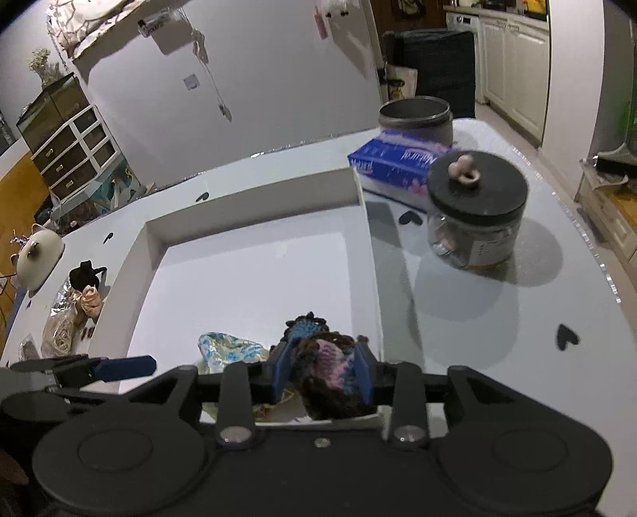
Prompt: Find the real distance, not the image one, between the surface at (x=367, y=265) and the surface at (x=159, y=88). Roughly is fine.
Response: 1174 millimeters

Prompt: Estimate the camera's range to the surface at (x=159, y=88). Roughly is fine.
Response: 869 millimeters

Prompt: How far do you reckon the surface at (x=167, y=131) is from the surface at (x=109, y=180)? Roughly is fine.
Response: 339 millimeters

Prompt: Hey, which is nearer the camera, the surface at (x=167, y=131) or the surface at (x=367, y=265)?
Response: The surface at (x=367, y=265)

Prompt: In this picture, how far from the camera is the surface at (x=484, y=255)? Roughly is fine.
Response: 246 millimeters

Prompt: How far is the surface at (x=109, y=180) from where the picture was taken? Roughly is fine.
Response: 988 millimeters

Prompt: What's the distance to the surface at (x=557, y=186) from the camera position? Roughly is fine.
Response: 1271 millimeters

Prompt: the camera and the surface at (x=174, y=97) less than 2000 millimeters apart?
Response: Yep

